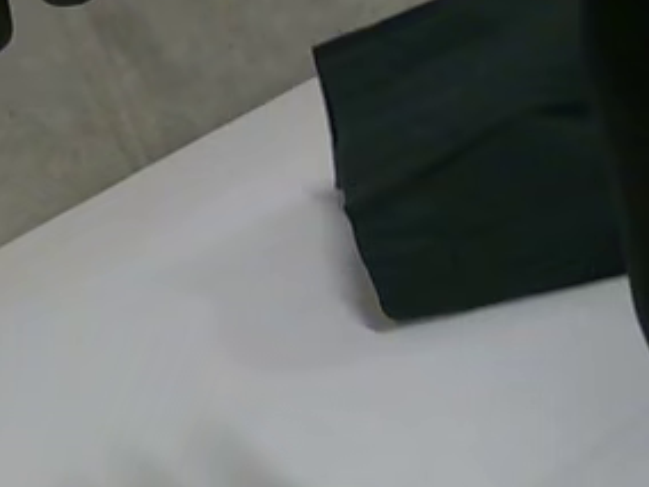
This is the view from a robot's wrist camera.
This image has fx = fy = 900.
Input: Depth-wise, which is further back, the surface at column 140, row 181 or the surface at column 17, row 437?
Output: the surface at column 140, row 181
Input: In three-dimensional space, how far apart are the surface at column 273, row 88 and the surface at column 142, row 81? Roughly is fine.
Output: about 116 millimeters
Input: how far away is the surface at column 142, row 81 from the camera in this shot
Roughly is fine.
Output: about 717 millimeters
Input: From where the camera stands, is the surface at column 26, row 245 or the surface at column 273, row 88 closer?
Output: the surface at column 26, row 245
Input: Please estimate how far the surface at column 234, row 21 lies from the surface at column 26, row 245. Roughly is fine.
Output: about 254 millimeters
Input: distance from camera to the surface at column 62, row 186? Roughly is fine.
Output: about 699 millimeters
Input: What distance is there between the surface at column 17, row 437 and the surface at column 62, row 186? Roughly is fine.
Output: about 356 millimeters
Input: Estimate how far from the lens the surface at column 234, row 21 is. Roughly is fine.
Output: about 748 millimeters
